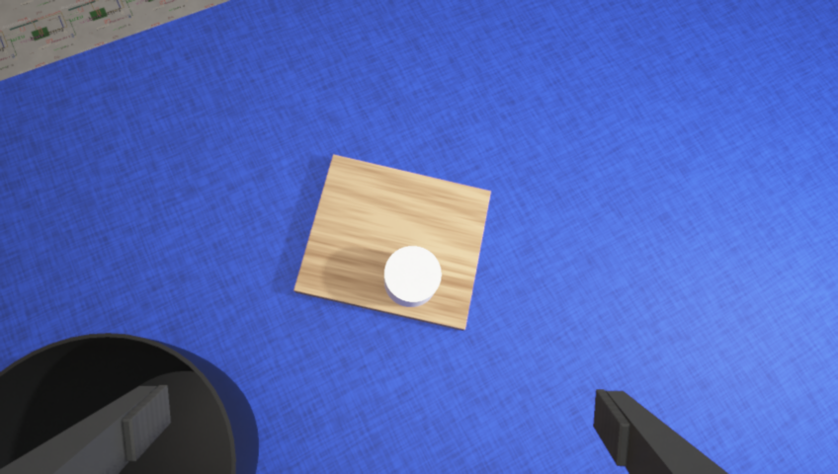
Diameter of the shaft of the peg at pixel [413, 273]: 4.5 centimetres
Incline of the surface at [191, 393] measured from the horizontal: 0°
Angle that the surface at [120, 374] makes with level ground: 78°
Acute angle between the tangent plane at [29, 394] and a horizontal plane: 86°
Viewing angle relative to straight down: 17°
